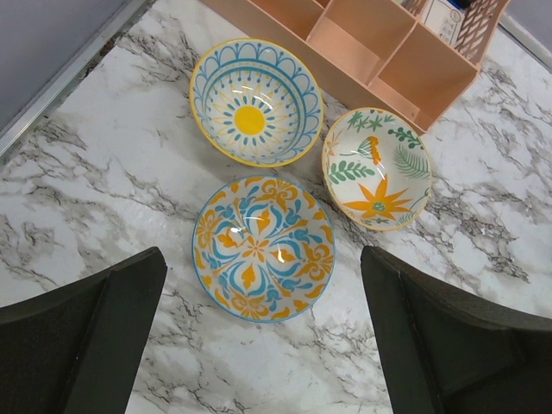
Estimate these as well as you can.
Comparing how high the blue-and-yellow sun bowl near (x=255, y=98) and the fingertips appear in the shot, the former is higher.
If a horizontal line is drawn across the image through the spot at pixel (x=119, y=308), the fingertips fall above it.
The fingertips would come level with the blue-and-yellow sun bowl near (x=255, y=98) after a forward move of 0.227m.
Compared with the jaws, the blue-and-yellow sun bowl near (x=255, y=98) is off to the left.
